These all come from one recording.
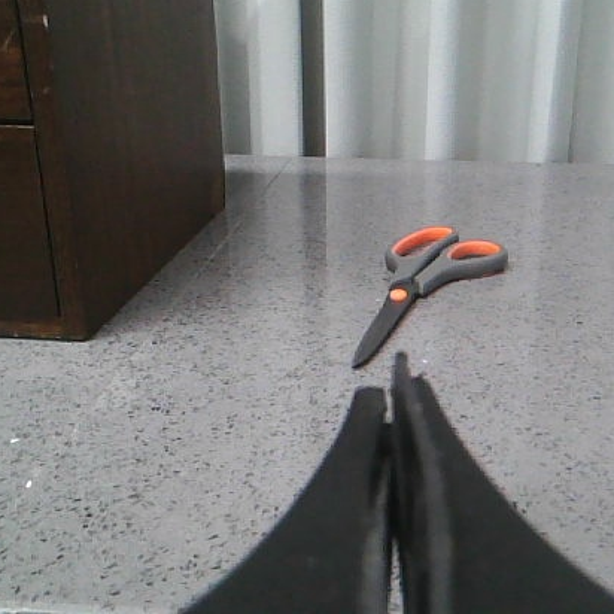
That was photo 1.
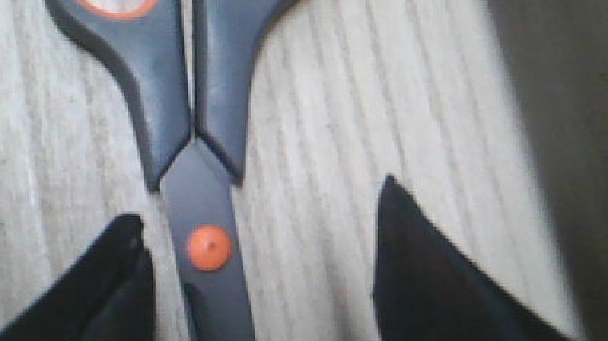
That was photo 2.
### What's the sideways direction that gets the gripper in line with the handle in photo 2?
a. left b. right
a

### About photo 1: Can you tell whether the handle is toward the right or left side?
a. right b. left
a

